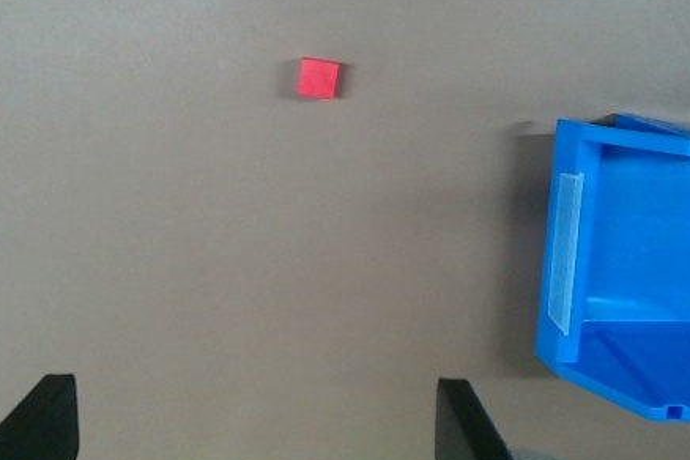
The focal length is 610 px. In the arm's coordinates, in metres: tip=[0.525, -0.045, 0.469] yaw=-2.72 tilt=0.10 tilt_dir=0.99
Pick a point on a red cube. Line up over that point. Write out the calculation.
Red cube: pixel (317, 76)
Where the gripper would land: (324, 183)
Error right in the picture ≈ -0.005 m
Error up in the picture ≈ 0.105 m
Picture right, in the arm's axes = (cos(yaw), sin(yaw)) = (cos(-2.72), sin(-2.72)) = (-0.912, -0.409)
Picture up, in the arm's axes = (-sin(yaw), cos(yaw)) = (0.409, -0.912)
Move = error right × picture right + error up × picture up = -0.005 × (-0.912, -0.409) + 0.105 × (0.409, -0.912) = (0.048, -0.094) m
New position = tip + move = (0.525, -0.045) + (0.048, -0.094) = (0.573, -0.139) m
Length of the move = √(0.048² + (-0.094)²) = 0.106 m
Lined up before moving (within 0.02 m)? 0.106 ≥ 0.02, so no
